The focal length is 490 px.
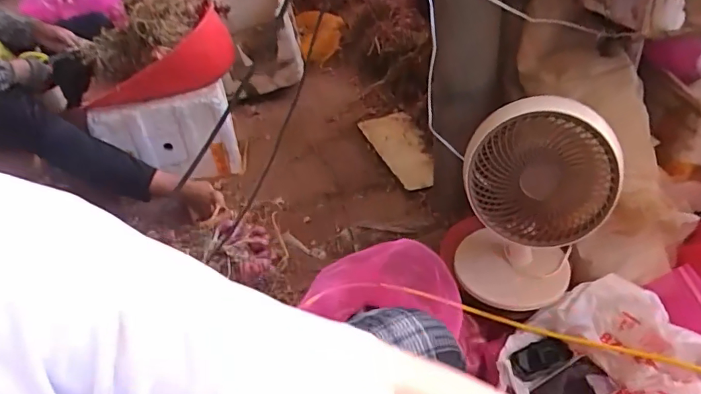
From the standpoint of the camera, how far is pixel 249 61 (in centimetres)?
184.0

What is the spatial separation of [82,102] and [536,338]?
137.0 cm

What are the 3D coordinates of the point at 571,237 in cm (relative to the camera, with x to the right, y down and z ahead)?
(35.3, 6.5, 78.3)

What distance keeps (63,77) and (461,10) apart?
1.222 meters

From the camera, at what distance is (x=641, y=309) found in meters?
0.842

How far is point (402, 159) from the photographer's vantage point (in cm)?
161.8

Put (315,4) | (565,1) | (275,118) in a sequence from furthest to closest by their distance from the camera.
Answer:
(315,4)
(275,118)
(565,1)

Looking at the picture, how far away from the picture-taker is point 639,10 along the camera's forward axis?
850mm

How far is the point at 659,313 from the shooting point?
828mm

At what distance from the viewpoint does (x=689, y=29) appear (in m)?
0.847

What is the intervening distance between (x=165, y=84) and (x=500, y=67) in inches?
36.57

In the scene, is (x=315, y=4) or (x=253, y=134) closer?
(x=253, y=134)

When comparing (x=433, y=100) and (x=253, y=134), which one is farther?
(x=253, y=134)

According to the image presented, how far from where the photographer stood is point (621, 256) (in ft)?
3.050

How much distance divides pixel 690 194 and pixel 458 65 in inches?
24.37

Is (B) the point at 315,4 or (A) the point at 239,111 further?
(B) the point at 315,4

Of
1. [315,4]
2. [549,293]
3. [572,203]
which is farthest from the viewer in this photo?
[315,4]

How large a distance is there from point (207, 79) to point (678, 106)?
1.179 metres

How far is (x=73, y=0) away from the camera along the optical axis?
176.3cm

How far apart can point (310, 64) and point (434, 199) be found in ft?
3.445

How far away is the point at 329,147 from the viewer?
178.8cm

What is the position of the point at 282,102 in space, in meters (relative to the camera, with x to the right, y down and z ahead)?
(-0.269, -0.374, 1.923)

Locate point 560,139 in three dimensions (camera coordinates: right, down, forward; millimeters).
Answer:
(322, -89, 750)
